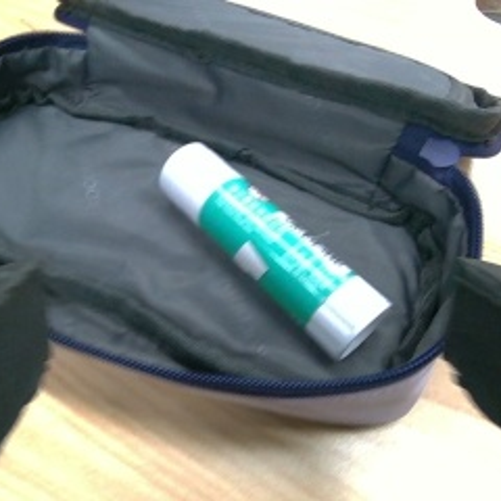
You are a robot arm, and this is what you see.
Would shoving the blue zip at [78, 209] rightward bring it closer to the middle of the picture?
yes
Suppose I mirror this picture across its horizontal axis. Would the blue zip at [78, 209] then appear on the right or left?
left
